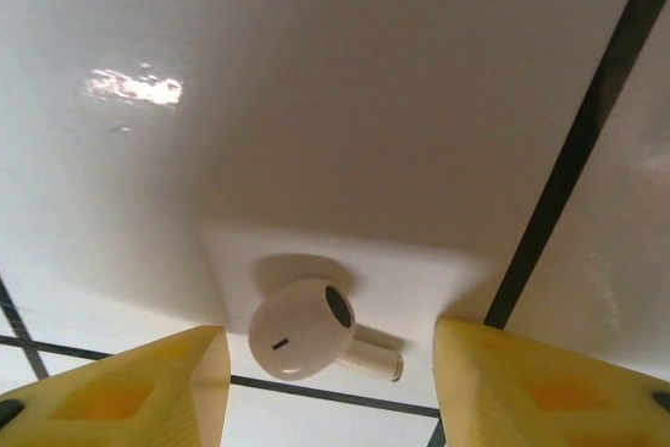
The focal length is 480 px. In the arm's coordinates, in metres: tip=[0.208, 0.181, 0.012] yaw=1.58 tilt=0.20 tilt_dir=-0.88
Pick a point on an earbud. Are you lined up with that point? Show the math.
Earbud: at (302, 330)
Where the gripper would land: (330, 348)
Error right in the picture ≈ -0.004 m
Error up in the picture ≈ 0.012 m
Picture right, in the arm's axes = (cos(yaw), sin(yaw)) = (cos(1.58), sin(1.58)) = (-0.009, 1.000)
Picture up, in the arm's axes = (-sin(yaw), cos(yaw)) = (-1.000, -0.009)
Move = error right * picture right + error up * picture up = -0.004 * (-0.009, 1.000) + 0.012 * (-1.000, -0.009) = (-0.012, -0.004) m
Goal = tip + move = (0.208, 0.181) + (-0.012, -0.004) = (0.196, 0.177) m
Distance to move = sqrt((-0.012)^2 + (-0.004)^2) = 0.013 m
Lined up (within 0.02 m)? 0.013 < 0.02, so yes
